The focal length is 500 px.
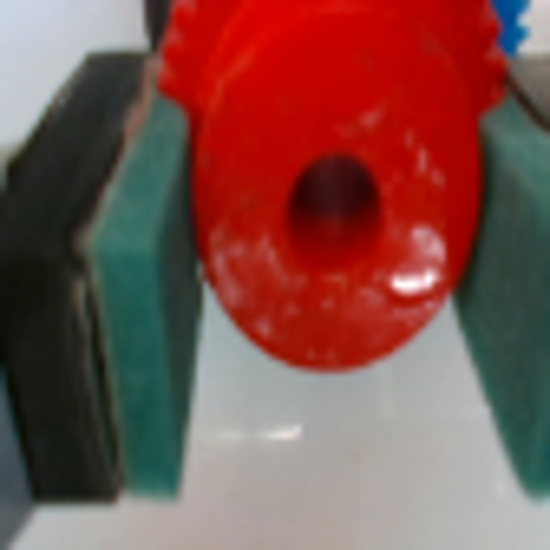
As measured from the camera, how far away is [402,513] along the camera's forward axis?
0.356 m

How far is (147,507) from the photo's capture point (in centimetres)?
35.3

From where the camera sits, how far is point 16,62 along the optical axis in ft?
0.908

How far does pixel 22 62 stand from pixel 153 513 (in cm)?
33.3

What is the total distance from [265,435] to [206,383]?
5.5 centimetres

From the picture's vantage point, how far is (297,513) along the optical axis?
34.8 cm

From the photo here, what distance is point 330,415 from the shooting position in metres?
0.324

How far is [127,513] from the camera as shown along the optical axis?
1.167ft

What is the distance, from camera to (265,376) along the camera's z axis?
31.7cm

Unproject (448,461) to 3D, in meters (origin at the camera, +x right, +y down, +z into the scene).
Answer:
(0.126, 0.138, 0.343)

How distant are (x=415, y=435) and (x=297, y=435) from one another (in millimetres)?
84

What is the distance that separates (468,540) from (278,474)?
17.5 cm

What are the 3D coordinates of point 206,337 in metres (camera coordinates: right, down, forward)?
(-0.045, 0.038, 0.308)

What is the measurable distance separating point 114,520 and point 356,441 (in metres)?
0.201

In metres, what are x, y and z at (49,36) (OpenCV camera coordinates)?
(-0.140, -0.147, 0.272)

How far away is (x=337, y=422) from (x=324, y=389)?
2.7cm

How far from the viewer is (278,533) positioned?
0.353 metres

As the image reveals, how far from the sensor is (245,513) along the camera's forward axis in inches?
13.68
